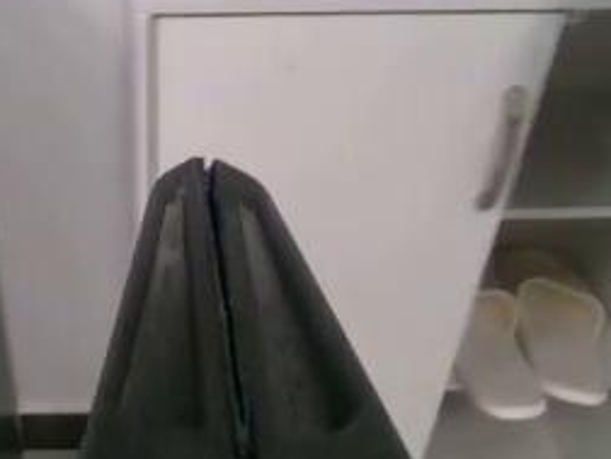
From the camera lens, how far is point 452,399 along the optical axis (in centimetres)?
103.0

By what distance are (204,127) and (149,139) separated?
0.117 ft

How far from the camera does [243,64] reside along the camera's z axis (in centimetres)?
47.8

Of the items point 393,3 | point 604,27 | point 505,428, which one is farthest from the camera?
point 505,428

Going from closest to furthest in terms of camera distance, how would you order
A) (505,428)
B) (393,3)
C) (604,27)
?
1. (393,3)
2. (604,27)
3. (505,428)

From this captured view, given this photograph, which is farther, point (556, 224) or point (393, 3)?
point (556, 224)

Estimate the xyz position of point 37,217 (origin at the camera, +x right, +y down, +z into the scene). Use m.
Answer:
(-0.290, -0.013, 0.838)

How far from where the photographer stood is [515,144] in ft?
1.80

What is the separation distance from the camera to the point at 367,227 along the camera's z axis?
0.57 m

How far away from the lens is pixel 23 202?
82.3cm

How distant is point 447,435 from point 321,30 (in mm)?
644

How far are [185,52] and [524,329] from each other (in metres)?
0.51

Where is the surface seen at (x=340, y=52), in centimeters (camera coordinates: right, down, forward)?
(1.7, -10.3, 48.6)

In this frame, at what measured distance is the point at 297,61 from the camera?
48.4cm

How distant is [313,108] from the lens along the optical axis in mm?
506

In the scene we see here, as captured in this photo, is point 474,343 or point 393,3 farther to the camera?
point 474,343

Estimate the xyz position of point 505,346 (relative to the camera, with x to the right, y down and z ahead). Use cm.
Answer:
(18.1, 11.0, 82.4)

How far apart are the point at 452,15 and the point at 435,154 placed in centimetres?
9.4

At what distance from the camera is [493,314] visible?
84.8 centimetres

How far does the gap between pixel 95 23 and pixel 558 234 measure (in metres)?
0.56

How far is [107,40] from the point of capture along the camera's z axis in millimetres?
731

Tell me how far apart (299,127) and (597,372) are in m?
0.44
